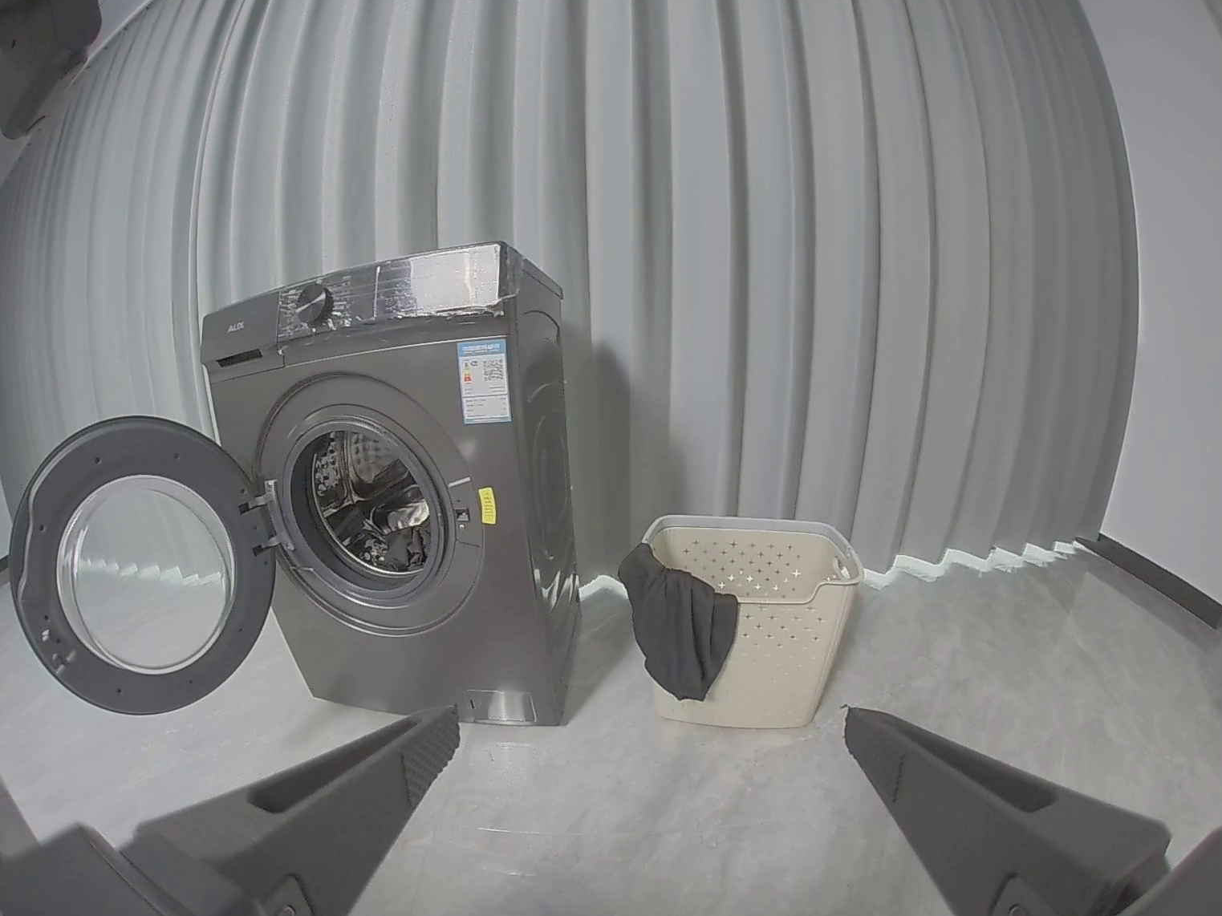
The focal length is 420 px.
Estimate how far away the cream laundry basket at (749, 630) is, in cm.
86.6
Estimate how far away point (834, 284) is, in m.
0.981
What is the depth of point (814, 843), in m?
0.519
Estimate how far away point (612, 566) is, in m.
1.254
